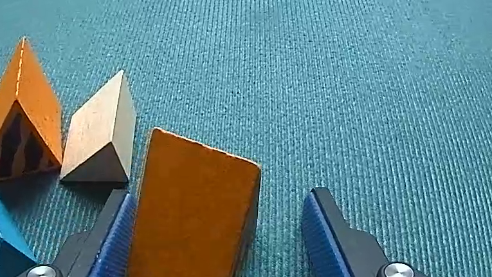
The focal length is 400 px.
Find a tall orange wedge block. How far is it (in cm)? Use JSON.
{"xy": [197, 198], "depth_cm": 10.2}
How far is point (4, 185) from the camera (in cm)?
13.6
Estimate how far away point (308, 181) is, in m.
0.134
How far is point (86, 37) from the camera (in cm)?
18.8
